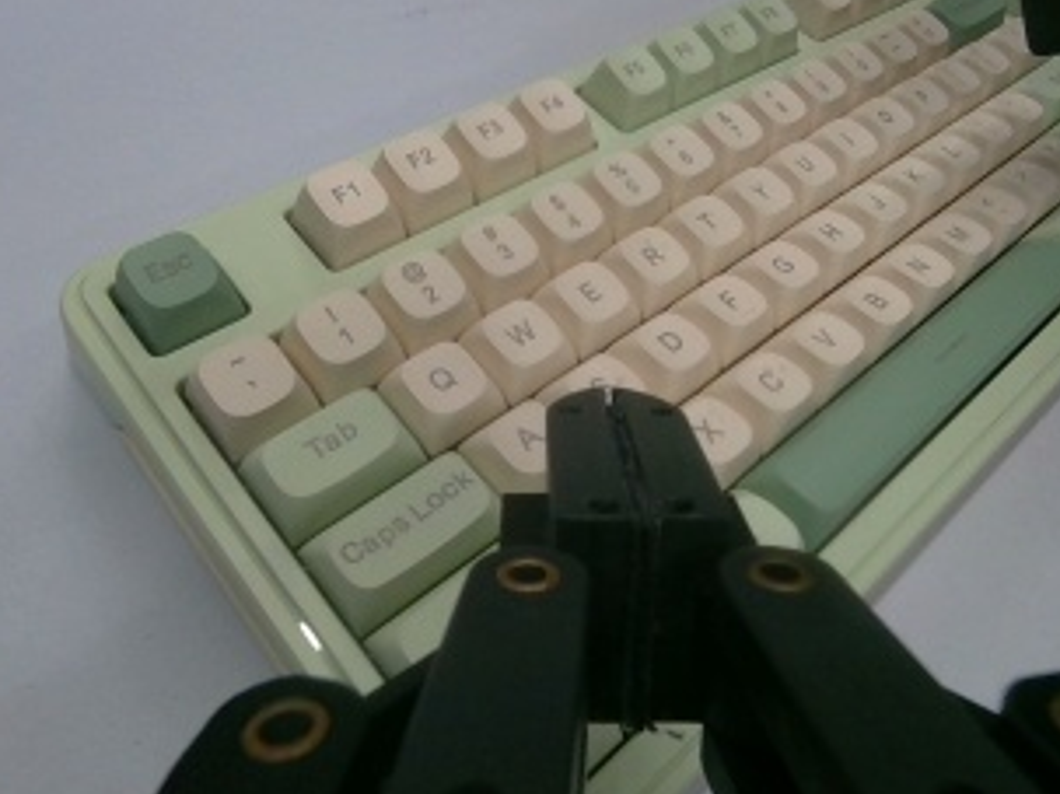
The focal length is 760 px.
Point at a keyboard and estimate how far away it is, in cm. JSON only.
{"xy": [820, 222], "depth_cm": 17.8}
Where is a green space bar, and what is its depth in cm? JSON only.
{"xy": [823, 470], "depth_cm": 14.1}
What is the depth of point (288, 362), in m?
0.139
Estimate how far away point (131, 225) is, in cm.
19.5
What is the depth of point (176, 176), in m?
0.207
